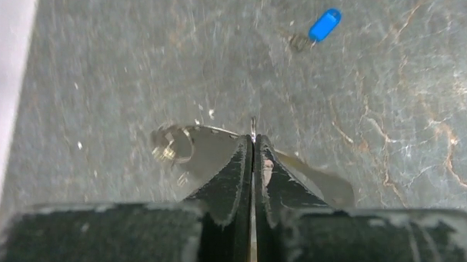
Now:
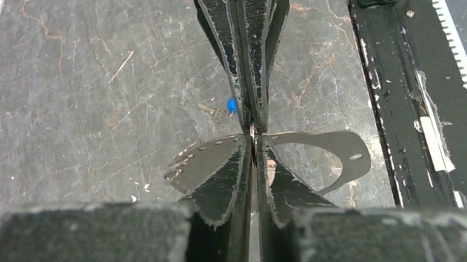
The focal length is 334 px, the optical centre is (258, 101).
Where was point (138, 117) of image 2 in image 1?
[204, 35]
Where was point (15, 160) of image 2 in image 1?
[78, 68]
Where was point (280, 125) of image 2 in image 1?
[370, 63]
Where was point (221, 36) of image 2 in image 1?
moved
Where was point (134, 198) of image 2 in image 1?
[197, 123]
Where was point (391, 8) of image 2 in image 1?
out of view
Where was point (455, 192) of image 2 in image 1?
out of view
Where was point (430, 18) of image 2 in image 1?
out of view
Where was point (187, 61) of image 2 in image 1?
out of view
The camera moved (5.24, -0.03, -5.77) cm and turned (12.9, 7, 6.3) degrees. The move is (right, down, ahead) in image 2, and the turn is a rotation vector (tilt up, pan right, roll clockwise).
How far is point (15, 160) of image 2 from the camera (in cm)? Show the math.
Same point in image 1: (78, 68)
Lens distortion: small
With the camera's turn undone = (78, 68) rotated by (-12.9, -7, -6.3) degrees = (21, 168)
Disparity in y = 168 - 160 = 8 px, too small to triangulate
Depth by eye ≈ 55.2 cm
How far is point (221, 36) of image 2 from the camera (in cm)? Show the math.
Same point in image 1: it moved, so can't triangulate
Depth by eye ≈ 13.4 cm
